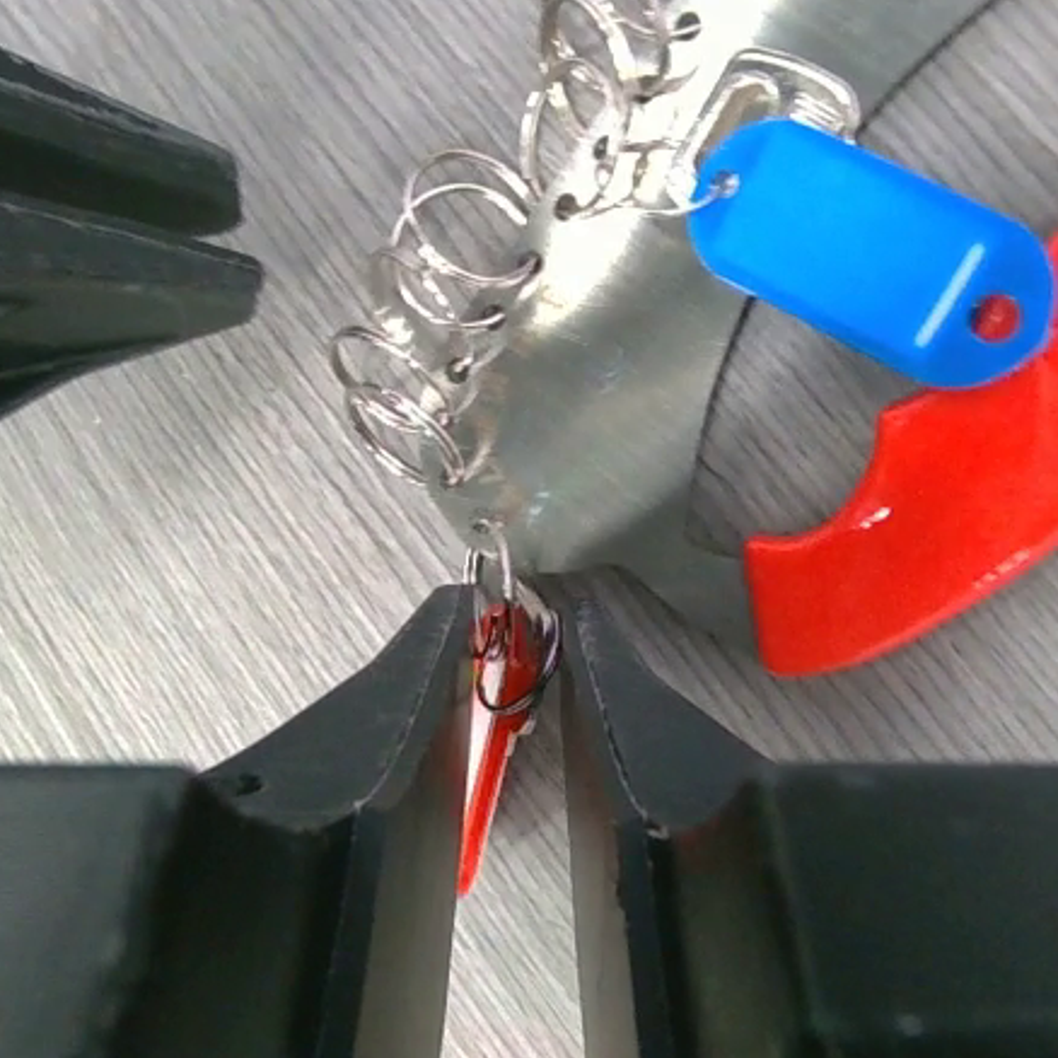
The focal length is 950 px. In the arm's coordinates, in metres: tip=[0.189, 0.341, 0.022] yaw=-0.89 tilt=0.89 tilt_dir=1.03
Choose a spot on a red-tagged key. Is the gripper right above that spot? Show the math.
Red-tagged key: at (513, 663)
Where the gripper would land: (512, 620)
Gap right in the image ≈ 0.001 m
Gap up in the image ≈ -0.007 m
Image right, in the arm's axes = (cos(yaw), sin(yaw)) = (cos(-0.89), sin(-0.89)) = (0.629, -0.777)
Image up, in the arm's axes = (-sin(yaw), cos(yaw)) = (0.777, 0.629)
Move = gap right * image right + gap up * image up = 0.001 * (0.629, -0.777) + (-0.007) * (0.777, 0.629) = (-0.005, -0.005) m
Target = tip + move = (0.189, 0.341) + (-0.005, -0.005) = (0.184, 0.336) m
Length of the move = sqrt((-0.005)^2 + (-0.005)^2) = 0.007 m
Lined up (within 0.02 m)? 0.007 < 0.02, so yes
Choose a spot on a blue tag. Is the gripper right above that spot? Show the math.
Blue tag: at (878, 254)
Where the gripper would land: (512, 620)
Gap right in the image ≈ 0.053 m
Gap up in the image ≈ 0.051 m
Image right, in the arm's axes = (cos(yaw), sin(yaw)) = (cos(-0.89), sin(-0.89)) = (0.629, -0.777)
Image up, in the arm's axes = (-sin(yaw), cos(yaw)) = (0.777, 0.629)
Move = gap right * image right + gap up * image up = 0.053 * (0.629, -0.777) + 0.051 * (0.777, 0.629) = (0.073, -0.009) m
Target = tip + move = (0.189, 0.341) + (0.073, -0.009) = (0.262, 0.332) m
Length of the move = sqrt(0.073^2 + (-0.009)^2) = 0.074 m
Lined up (within 0.02 m)? 0.074 >= 0.02, so no
